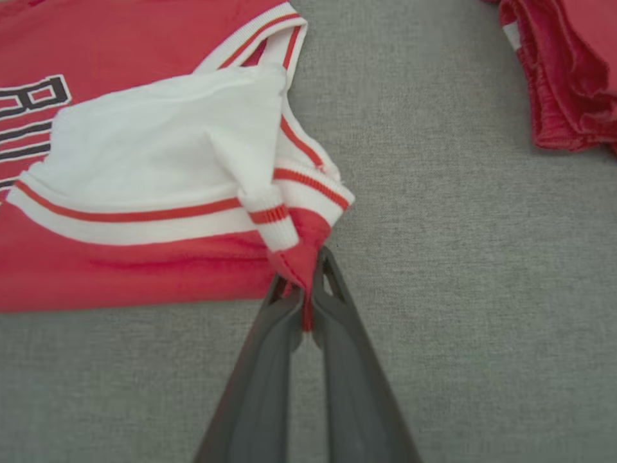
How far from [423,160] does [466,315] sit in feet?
0.26

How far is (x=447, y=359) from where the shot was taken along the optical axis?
0.14 m

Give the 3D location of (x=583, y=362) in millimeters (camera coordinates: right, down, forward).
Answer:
(122, 58, 141)

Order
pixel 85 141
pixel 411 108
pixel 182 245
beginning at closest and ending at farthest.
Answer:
pixel 182 245, pixel 85 141, pixel 411 108

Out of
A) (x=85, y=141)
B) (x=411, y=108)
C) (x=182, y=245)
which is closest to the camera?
(x=182, y=245)

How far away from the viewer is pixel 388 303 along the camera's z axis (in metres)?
0.15

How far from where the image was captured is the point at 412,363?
14.1cm

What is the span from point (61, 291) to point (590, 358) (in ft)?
0.78

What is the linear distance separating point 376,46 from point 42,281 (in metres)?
0.21

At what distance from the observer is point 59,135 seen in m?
0.16

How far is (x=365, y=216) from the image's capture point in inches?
6.17

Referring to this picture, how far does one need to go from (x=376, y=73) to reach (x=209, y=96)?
0.312 ft

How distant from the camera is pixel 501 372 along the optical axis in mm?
140

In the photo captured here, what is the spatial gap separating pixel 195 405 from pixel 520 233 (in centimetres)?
17.1

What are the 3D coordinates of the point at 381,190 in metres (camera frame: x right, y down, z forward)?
(0.036, -0.020, 0.160)

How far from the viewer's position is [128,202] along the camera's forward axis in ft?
0.44

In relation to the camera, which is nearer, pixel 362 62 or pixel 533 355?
pixel 533 355

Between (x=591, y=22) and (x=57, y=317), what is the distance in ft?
0.89

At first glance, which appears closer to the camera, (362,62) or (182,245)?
(182,245)

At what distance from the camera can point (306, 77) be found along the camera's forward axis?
0.18 meters

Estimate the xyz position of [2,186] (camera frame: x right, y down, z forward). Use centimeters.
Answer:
(-16.3, -2.4, 15.7)

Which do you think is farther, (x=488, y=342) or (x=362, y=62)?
(x=362, y=62)

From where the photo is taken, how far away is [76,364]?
0.461 feet
